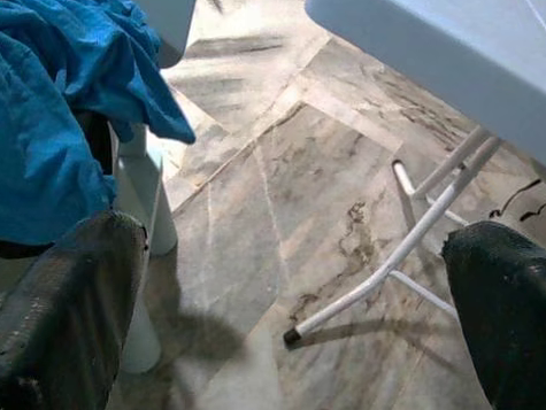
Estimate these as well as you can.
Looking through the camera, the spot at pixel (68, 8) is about 36.5 centimetres away.
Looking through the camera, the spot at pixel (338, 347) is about 90.9 centimetres away.
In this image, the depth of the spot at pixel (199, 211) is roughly 101.2 centimetres.
